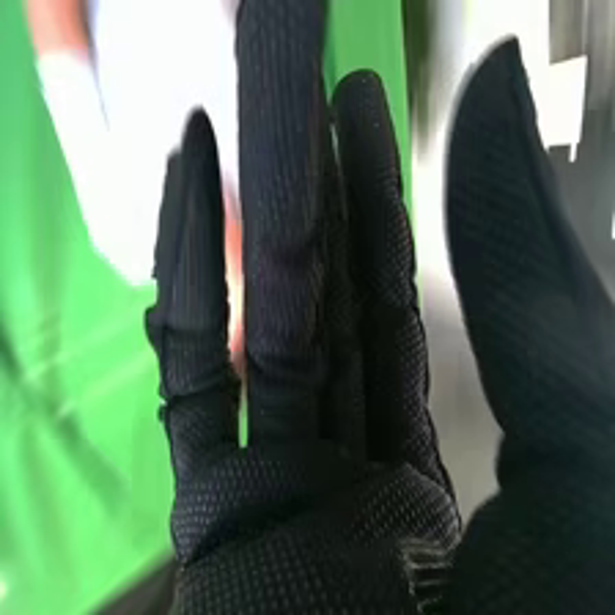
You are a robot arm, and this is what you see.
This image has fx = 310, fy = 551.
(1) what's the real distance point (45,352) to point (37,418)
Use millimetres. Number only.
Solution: 96
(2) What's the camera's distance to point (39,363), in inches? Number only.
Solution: 28.9
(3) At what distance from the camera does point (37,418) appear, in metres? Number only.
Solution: 0.748
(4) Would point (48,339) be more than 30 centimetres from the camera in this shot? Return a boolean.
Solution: true
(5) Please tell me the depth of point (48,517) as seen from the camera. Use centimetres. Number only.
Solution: 79.1
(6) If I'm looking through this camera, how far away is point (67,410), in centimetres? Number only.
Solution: 77.7
